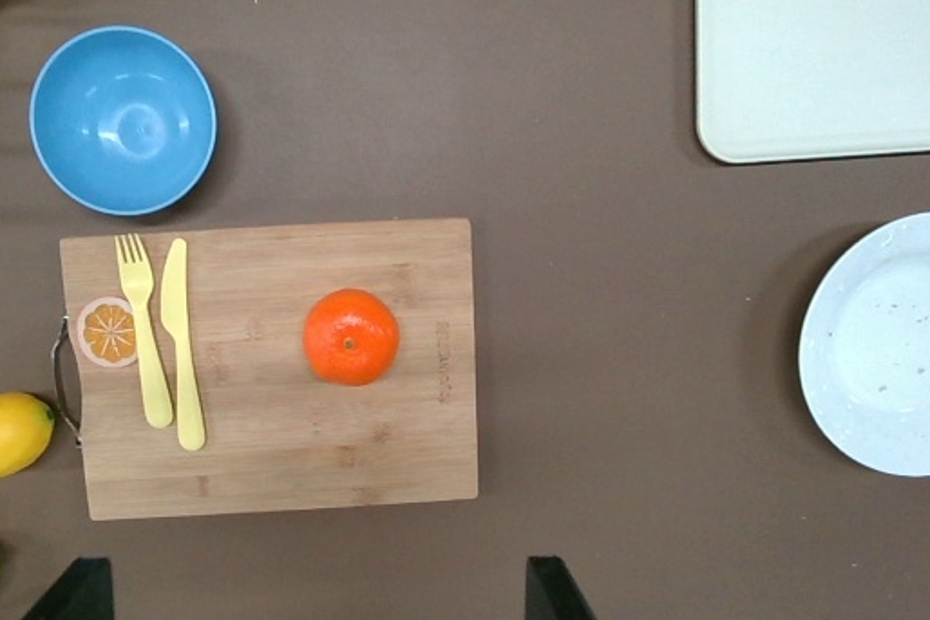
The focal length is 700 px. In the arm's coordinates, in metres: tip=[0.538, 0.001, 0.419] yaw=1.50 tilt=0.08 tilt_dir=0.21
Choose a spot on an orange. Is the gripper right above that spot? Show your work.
Orange: at (350, 328)
Where the gripper would land: (341, 313)
Error right in the picture: about 0.007 m
Error up in the picture: about -0.011 m
Picture right, in the arm's axes = (cos(yaw), sin(yaw)) = (cos(1.50), sin(1.50)) = (0.071, 0.997)
Picture up, in the arm's axes = (-sin(yaw), cos(yaw)) = (-0.997, 0.071)
Move = error right * picture right + error up * picture up = 0.007 * (0.071, 0.997) + (-0.011) * (-0.997, 0.071) = (0.011, 0.006) m
New position = tip + move = (0.538, 0.001) + (0.011, 0.006) = (0.549, 0.007) m
Distance to move = sqrt(0.011^2 + 0.006^2) = 0.013 m
Lined up (within 0.02 m)? 0.013 < 0.02, so yes
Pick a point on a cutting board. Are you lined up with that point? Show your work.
Cutting board: at (297, 443)
Where the gripper would land: (341, 313)
Error right in the picture: about -0.040 m
Error up in the picture: about -0.117 m
Picture right, in the arm's axes = (cos(yaw), sin(yaw)) = (cos(1.50), sin(1.50)) = (0.071, 0.997)
Picture up, in the arm's axes = (-sin(yaw), cos(yaw)) = (-0.997, 0.071)
Move = error right * picture right + error up * picture up = -0.040 * (0.071, 0.997) + (-0.117) * (-0.997, 0.071) = (0.114, -0.048) m
New position = tip + move = (0.538, 0.001) + (0.114, -0.048) = (0.652, -0.047) m
Distance to move = sqrt(0.114^2 + (-0.048)^2) = 0.124 m
Lined up (within 0.02 m)? 0.124 >= 0.02, so no
